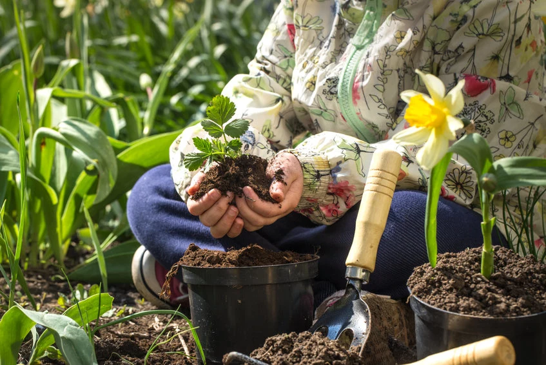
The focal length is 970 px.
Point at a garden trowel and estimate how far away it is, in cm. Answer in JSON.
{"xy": [363, 254], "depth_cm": 98.4}
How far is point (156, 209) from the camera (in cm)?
128.6
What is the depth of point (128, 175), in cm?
153.7
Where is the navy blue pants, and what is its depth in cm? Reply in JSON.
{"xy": [305, 234], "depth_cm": 121.4}
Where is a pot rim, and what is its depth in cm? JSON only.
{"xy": [251, 274], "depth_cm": 100.3}
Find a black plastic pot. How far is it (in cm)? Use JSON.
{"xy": [248, 305], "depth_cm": 101.3}
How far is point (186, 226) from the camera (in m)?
1.25
